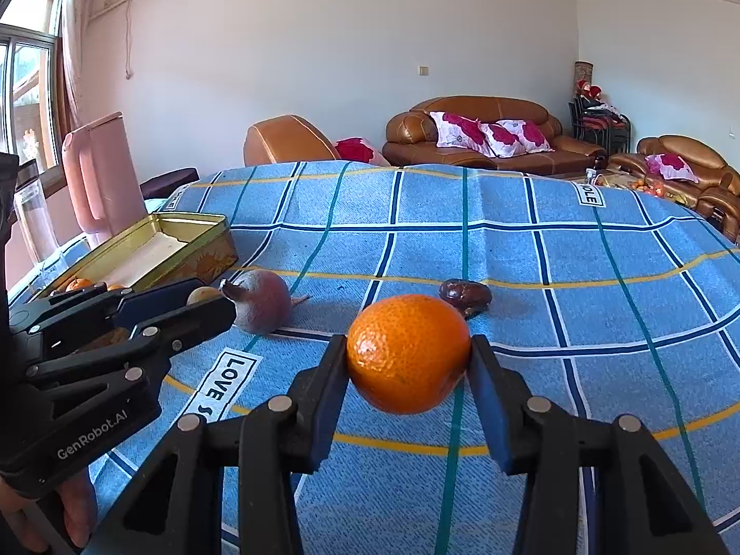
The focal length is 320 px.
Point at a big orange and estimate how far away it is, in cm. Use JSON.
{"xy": [409, 354], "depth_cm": 9.4}
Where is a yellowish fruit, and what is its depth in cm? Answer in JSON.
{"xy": [200, 294], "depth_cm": 13.4}
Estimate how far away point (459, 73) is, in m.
2.616
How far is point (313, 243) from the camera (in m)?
0.338
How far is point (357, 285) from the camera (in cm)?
27.6
